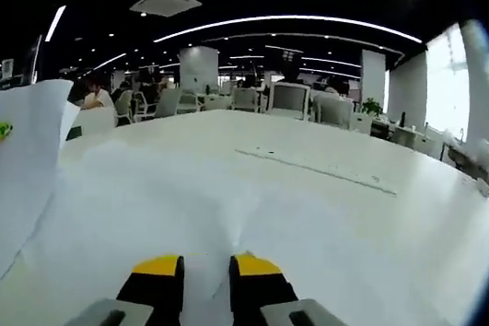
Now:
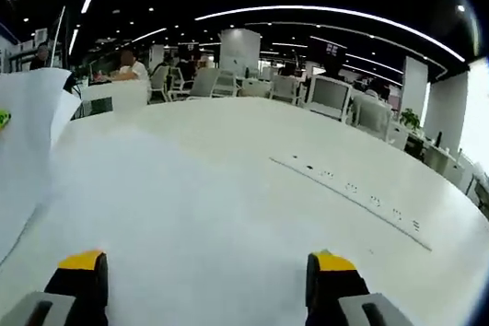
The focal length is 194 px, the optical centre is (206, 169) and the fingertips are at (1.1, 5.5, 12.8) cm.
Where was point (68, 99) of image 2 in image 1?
[71, 108]
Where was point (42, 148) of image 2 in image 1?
[48, 154]
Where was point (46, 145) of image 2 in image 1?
[53, 150]
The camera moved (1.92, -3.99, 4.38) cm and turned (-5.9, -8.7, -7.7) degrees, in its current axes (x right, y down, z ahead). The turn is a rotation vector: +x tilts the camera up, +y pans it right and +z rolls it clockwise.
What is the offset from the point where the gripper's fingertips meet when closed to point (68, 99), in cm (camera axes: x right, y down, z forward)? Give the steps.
In image 1: (71, 108)
Lens distortion: significant, but it mostly cancels in the depth
Corrected for the turn = (71, 108) rotated by (5.9, 8.7, 7.7) degrees = (116, 76)
Disparity in x = 116 - 68 = 48 px
Pixels from centre = 116 - 206 = -90 px
Depth = (focal length × move right - pixels from centre × move ahead) / disparity = (194 × 1.92 - (-90) × 4.38) / 48 = (372.48 - (-394.2)) / 48 = 766.68 / 48 = 16.0 cm
Right of the camera ≈ -14.8 cm
Down from the camera ≈ -7.5 cm
From the fingertips = (right, down, depth) - fingertips = (-14.8, -7.5, 16.0) - (1.1, 5.5, 12.8) = (-15.9, -13.0, 3.2) cm
Between the fingers? no
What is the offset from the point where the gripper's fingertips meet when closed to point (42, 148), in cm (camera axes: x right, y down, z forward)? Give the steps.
In image 1: (48, 154)
Lens distortion: too large to triangulate
Estimated depth ≈ 13.6 cm
Right of the camera ≈ -15.7 cm
Down from the camera ≈ -2.0 cm
From the fingertips = (right, down, depth) - fingertips = (-15.7, -2.0, 13.6) - (1.1, 5.5, 12.8) = (-16.8, -7.5, 0.8) cm
Between the fingers? no
